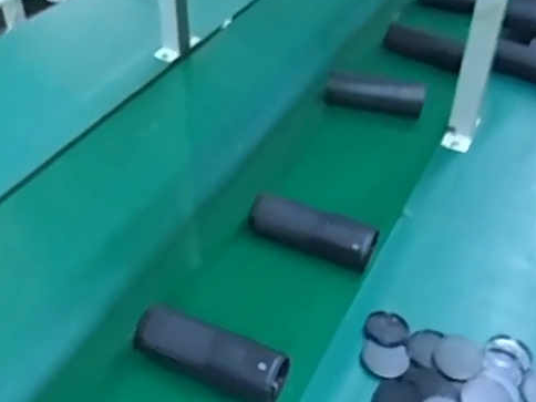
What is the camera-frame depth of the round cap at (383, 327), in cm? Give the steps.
Edges: (362, 329), (409, 329)
True size parallel to the image plane ~ 5.3 cm
Size in the image = 409 - 362 = 47 px
Focal length ~ 650 px
Depth = focal length * true size / size in the image = 650 * 5.3 / 47 = 73.3 cm
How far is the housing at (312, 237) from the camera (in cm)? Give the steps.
Edges: (250, 208), (372, 252)
True size parallel to the image plane ~ 16.8 cm
Size in the image = sqrt((372 - 250)**2 + (252 - 208)**2) = 130 px
Depth = focal length * true size / size in the image = 650 * 16.8 / 130 = 84.0 cm
